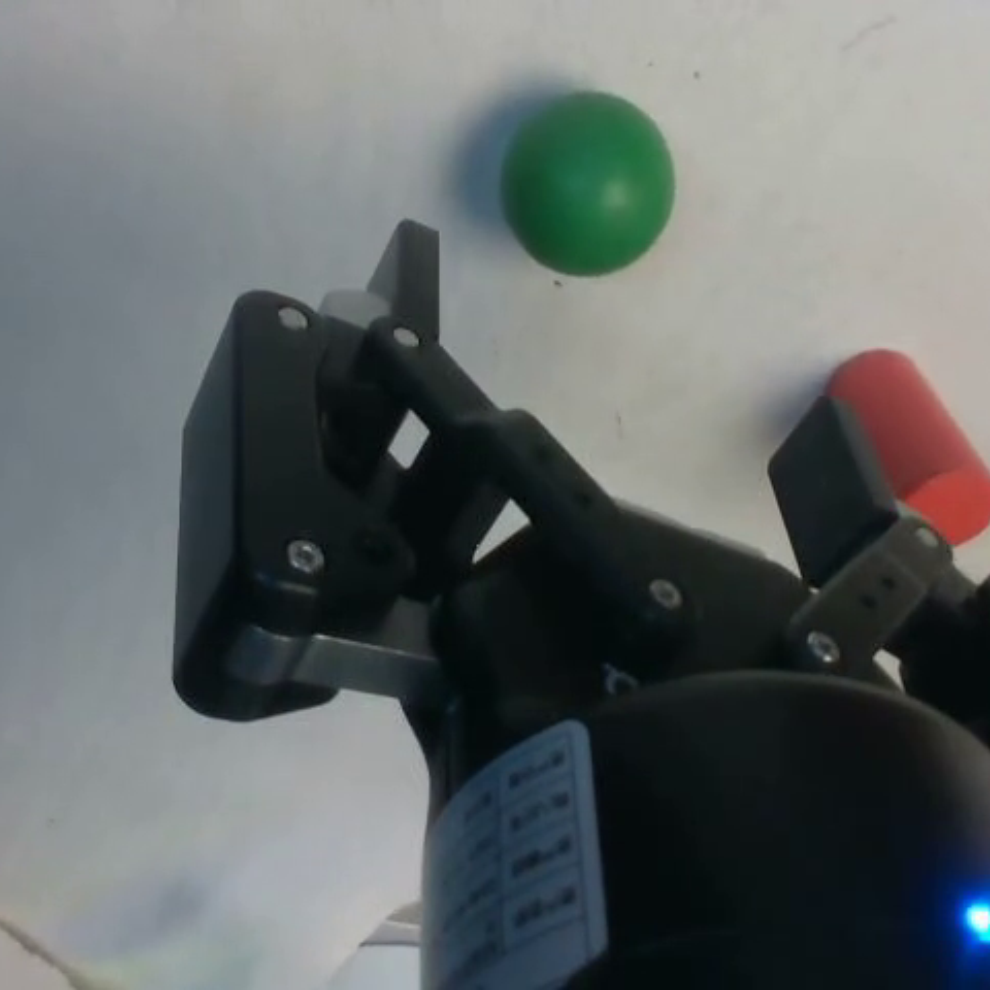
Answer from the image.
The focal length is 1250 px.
Query: From this photo, how wide is the ball?
[a] 4 cm [b] 7 cm
Result: a
Query: Of the ball and the cylinder, which one is farther from the camera?
[a] the cylinder [b] the ball
Result: a
